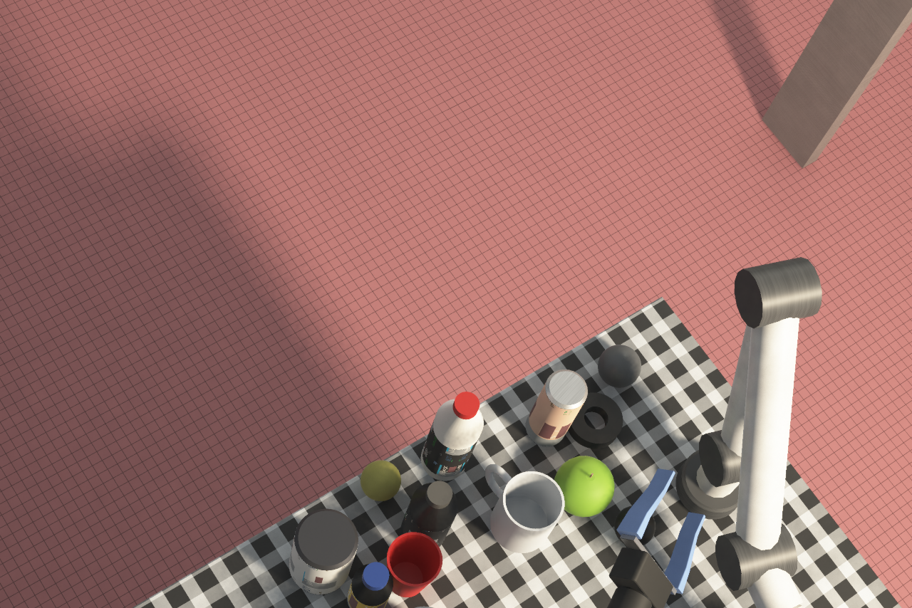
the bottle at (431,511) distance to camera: 1.85 meters
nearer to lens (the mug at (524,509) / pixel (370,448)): the mug at (524,509)
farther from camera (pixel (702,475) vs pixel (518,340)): pixel (518,340)
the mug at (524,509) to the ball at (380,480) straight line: 0.19 meters
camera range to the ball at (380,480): 1.93 meters
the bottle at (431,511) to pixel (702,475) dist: 0.37 meters
